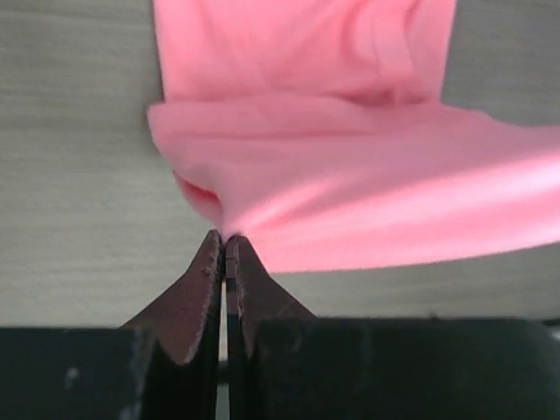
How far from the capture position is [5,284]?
293 millimetres

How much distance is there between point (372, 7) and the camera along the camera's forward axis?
33.8 cm

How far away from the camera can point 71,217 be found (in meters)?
0.30

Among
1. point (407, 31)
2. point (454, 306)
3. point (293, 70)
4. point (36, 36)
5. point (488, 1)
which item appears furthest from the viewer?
point (454, 306)

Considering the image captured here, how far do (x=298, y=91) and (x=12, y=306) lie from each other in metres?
0.22

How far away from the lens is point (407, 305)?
43.5cm

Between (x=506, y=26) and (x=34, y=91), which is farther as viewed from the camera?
(x=506, y=26)

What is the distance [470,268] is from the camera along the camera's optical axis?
1.494 ft

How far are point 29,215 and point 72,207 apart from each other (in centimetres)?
2.5

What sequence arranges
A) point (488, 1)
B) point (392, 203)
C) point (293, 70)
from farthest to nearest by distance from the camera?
point (488, 1) → point (293, 70) → point (392, 203)

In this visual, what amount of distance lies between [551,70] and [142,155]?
351 mm

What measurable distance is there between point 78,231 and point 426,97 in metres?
0.26

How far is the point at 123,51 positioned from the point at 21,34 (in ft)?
0.18

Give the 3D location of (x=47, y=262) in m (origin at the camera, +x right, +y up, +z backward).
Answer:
(-0.143, -0.032, -0.301)

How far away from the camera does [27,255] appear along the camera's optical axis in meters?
0.29

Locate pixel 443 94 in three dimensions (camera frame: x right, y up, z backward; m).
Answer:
(0.125, 0.089, -0.397)

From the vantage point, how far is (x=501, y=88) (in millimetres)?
420

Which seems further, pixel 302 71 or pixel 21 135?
pixel 302 71

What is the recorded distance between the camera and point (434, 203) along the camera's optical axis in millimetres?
200

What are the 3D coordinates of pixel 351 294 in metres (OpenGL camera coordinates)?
(0.055, -0.065, -0.406)

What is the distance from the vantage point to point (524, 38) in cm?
41.8

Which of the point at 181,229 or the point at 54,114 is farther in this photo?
the point at 181,229

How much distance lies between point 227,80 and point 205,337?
25.4 cm
